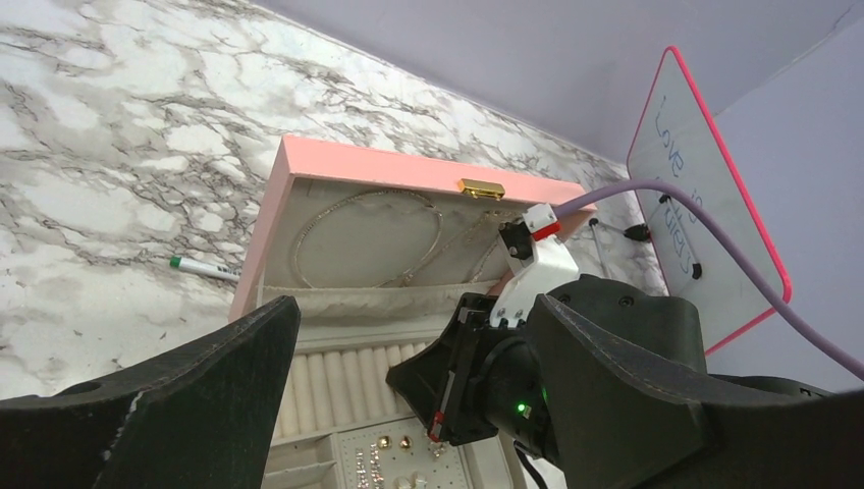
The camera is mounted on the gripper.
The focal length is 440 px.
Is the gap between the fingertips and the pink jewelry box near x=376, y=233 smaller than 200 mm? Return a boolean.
true

